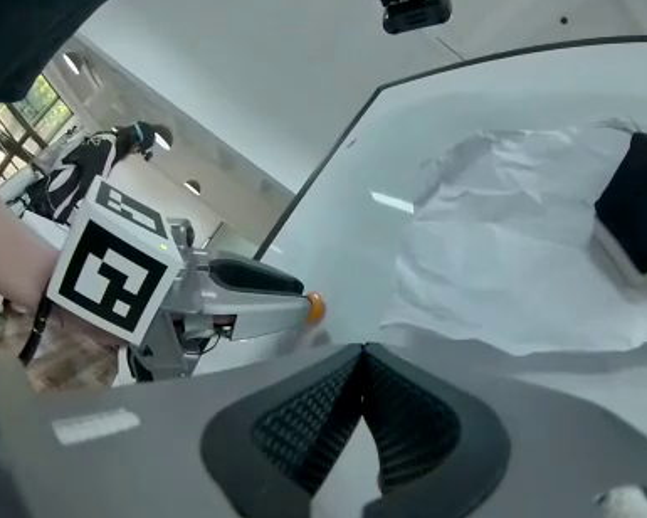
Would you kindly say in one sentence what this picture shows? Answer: It shows a close view from a gripper over a pale table with a crumpled white sheet, with another device bearing a marker cube on the left.
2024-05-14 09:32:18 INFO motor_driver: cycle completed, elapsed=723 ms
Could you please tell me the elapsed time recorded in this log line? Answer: The recorded elapsed time is 723 ms.
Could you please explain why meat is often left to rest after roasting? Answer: Resting lets the juices settle back through the meat, so less is lost when it is carved.
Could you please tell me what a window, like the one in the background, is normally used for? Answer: Letting in light and air
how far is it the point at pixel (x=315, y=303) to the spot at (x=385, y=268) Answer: About 74 millimetres, straight-line.
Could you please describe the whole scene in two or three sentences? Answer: A gripper with dark, textured fingers is in the foreground, facing a pale, glossy surface with a crumpled white sheet and a dark object on it. To the left, a hand-held device carries a white cube with black-and-white square markers, and an arm is visible beside it. A person in dark clothing and a window can be seen in the background.
